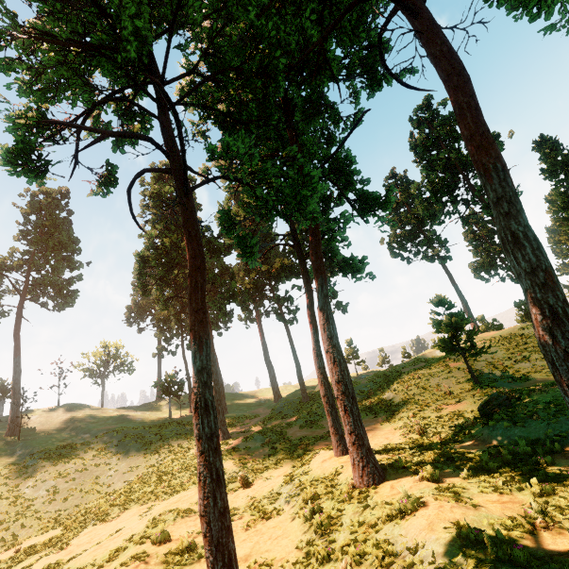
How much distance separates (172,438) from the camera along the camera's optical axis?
1169 inches

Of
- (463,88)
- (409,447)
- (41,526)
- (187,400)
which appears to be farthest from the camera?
(187,400)

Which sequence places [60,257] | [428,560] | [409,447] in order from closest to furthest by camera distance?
1. [428,560]
2. [409,447]
3. [60,257]

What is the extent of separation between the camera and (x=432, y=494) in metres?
8.17

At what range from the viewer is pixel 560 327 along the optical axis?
608 cm

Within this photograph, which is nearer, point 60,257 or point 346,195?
point 346,195

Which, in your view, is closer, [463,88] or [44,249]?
[463,88]

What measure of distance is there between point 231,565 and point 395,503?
4.62m

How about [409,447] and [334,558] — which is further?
[409,447]

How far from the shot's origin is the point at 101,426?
1382 inches

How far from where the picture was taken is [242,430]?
2864 centimetres

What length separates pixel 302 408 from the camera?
3125 centimetres

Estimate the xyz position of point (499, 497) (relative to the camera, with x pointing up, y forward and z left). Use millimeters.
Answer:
(-5633, 8008, -5678)

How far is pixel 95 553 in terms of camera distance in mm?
12048

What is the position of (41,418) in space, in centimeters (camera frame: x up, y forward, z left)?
(-1750, 3927, 3166)

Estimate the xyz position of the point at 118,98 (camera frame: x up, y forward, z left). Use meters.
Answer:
(5.13, 8.31, 4.59)

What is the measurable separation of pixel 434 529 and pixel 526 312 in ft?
189

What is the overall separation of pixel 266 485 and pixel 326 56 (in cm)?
1935

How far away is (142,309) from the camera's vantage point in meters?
59.0

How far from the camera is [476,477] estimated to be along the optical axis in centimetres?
952

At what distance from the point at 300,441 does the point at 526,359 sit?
17560 millimetres

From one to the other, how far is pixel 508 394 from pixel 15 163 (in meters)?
19.9

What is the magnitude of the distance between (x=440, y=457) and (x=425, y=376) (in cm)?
1402
